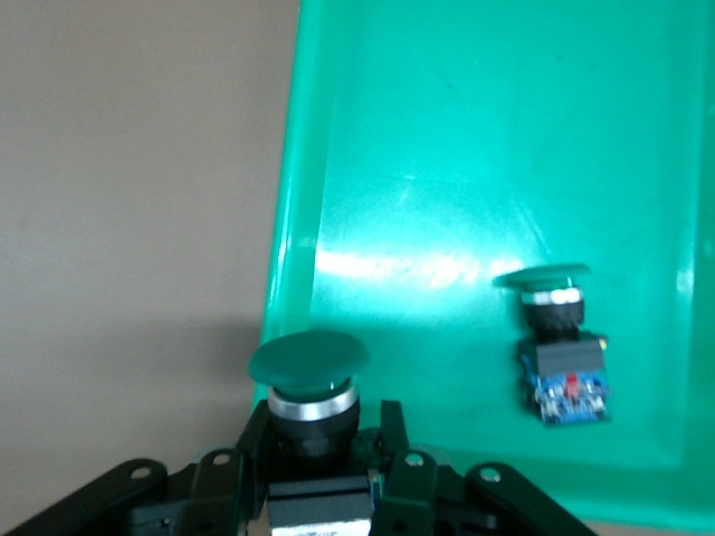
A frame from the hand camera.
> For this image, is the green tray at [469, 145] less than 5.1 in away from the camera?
No
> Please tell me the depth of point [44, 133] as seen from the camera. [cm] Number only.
25.5
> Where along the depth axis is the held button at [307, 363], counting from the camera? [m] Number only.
0.137
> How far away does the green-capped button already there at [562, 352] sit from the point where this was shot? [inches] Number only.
8.3
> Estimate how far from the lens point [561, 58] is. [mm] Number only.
251
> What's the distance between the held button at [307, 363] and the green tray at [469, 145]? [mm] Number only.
171
